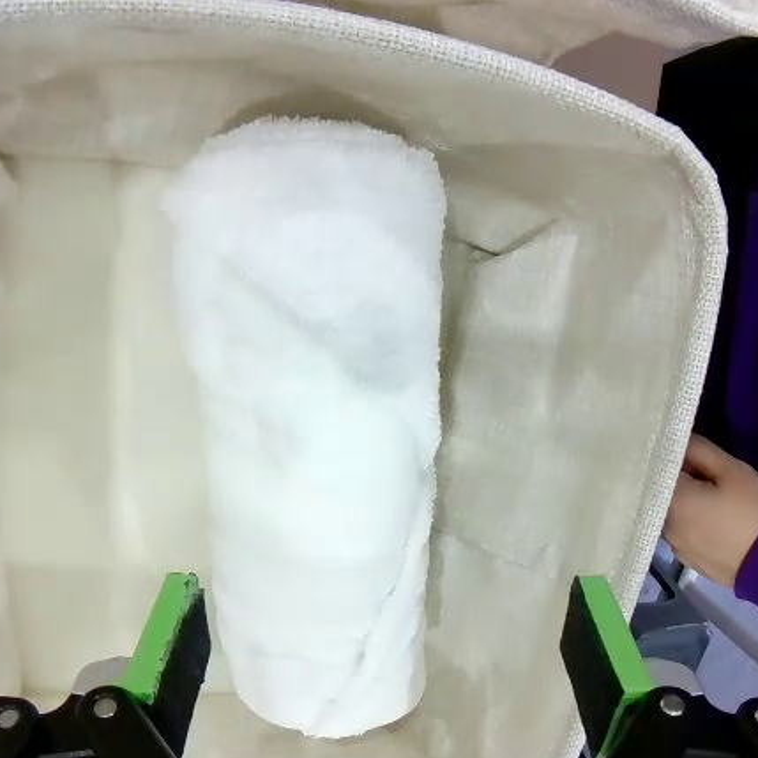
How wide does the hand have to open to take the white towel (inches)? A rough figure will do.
3 inches
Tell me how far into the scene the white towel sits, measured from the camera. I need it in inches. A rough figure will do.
7 inches
